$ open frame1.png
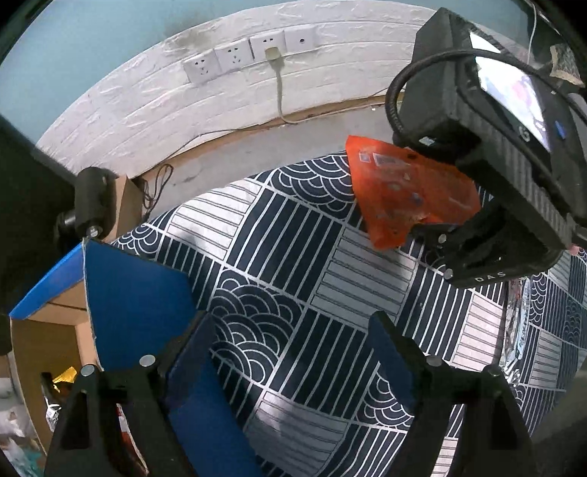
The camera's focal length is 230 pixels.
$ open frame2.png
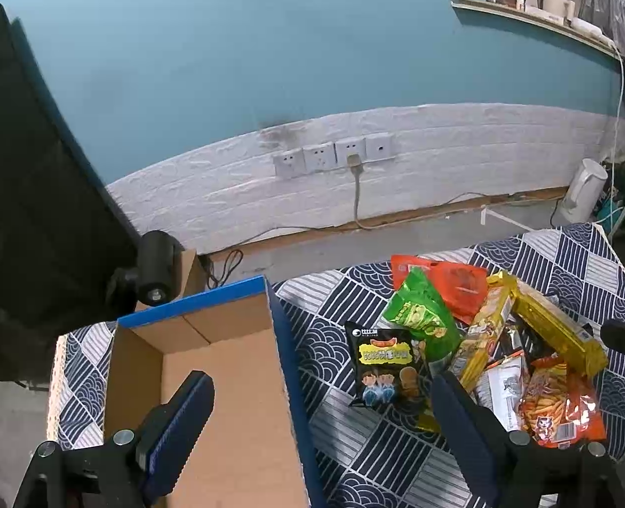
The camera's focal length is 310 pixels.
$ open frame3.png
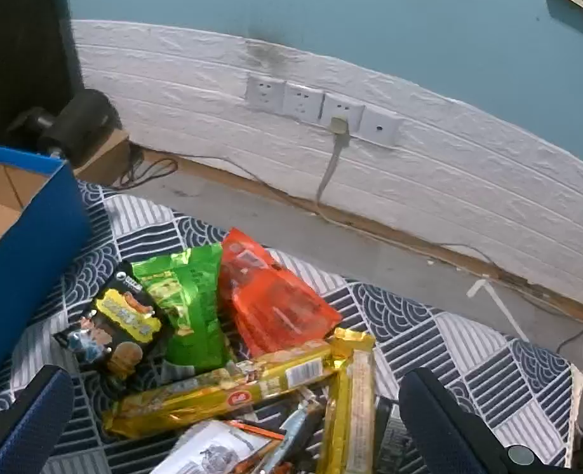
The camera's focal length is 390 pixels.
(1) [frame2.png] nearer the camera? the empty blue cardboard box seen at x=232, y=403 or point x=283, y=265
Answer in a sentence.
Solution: The empty blue cardboard box seen at x=232, y=403 is closer to the camera.
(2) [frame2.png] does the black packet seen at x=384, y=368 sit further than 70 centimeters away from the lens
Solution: No
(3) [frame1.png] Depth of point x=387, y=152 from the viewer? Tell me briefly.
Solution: About 18.6 centimeters from the camera.
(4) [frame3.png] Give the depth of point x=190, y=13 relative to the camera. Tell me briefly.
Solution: Maybe 72.6 centimeters.
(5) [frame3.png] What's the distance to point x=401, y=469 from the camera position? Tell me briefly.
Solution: 32.3 centimeters, roughly.
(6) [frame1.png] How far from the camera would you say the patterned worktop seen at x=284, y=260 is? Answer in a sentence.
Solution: I'd estimate 17.7 centimeters.
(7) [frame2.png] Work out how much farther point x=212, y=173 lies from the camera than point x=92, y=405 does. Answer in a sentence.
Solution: It's 43.2 centimeters farther away.
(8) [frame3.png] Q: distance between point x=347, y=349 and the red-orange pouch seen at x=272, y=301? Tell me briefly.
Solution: About 8.9 centimeters.
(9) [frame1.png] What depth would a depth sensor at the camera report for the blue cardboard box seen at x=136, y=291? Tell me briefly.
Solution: Estimated at 11.1 centimeters.
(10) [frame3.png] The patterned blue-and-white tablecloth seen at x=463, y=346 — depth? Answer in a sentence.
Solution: I'd estimate 40.0 centimeters.
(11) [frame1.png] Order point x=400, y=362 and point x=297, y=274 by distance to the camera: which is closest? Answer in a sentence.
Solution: Point x=400, y=362 sits closer.
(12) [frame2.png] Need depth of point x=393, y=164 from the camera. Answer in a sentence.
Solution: The depth is 86.8 centimeters.
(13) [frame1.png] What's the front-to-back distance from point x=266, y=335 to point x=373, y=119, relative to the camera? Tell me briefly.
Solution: Around 53.3 centimeters deeper.
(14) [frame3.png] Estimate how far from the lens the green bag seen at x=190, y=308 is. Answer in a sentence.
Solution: The green bag seen at x=190, y=308 sits about 31.5 centimeters away.
